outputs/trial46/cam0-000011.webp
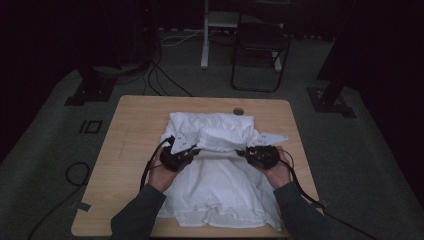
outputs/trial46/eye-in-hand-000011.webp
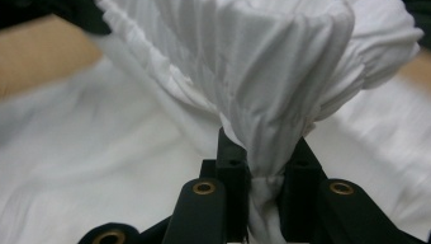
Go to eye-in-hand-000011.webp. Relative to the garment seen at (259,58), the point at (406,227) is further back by 147 mm.
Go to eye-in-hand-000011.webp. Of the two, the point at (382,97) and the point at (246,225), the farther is the point at (382,97).
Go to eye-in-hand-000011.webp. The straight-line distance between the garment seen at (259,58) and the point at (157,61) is 73 mm.
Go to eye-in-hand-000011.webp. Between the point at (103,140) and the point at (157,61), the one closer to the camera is the point at (157,61).
